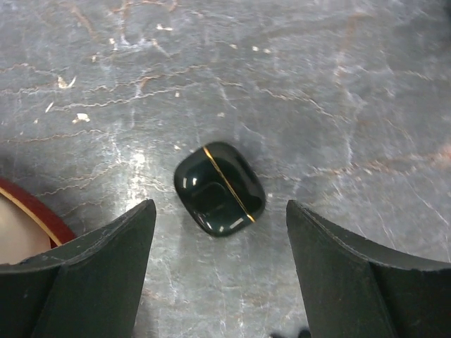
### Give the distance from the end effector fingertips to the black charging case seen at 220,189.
1.1 centimeters

